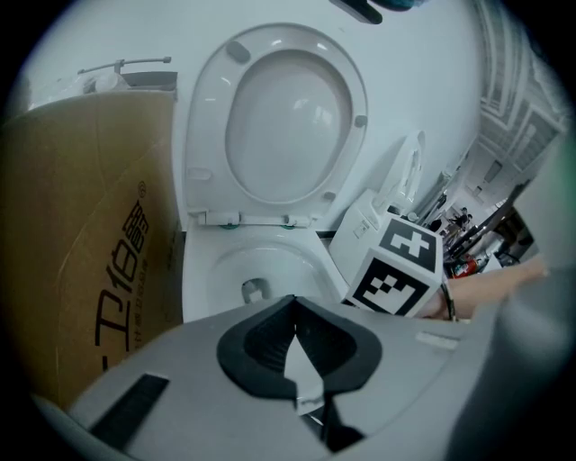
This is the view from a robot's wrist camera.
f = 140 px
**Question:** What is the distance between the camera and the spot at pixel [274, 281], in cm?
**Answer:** 44.3

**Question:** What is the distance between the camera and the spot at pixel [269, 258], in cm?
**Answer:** 41.4

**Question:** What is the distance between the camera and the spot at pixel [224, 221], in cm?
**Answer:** 28.3

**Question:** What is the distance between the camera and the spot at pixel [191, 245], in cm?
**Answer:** 24.4

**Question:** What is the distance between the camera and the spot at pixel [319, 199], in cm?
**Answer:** 34.9

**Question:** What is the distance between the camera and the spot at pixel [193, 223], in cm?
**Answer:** 27.5

